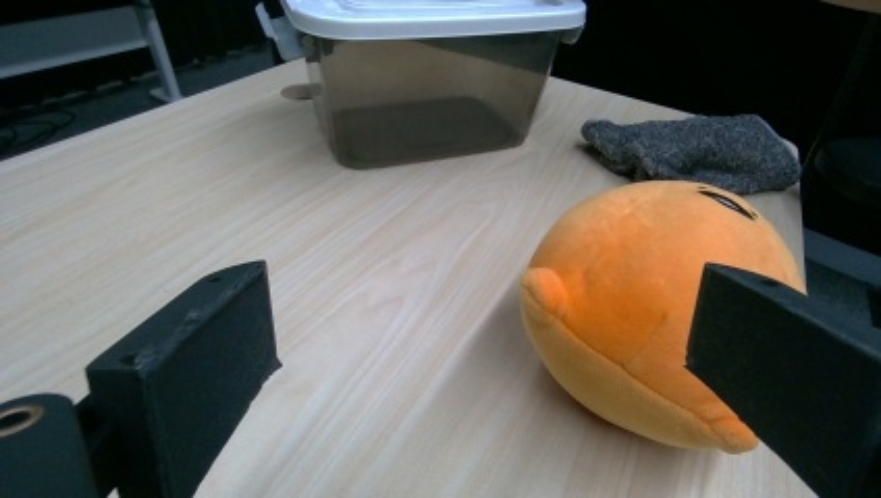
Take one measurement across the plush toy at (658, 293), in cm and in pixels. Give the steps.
True size ≈ 12.1 cm
Edges: (620, 426), (691, 183)
Apparent size = sqrt((691 - 620)^2 + (426 - 183)^2) = 253 px
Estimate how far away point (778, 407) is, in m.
0.07
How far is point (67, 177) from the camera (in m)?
0.37
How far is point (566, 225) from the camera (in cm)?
21.8
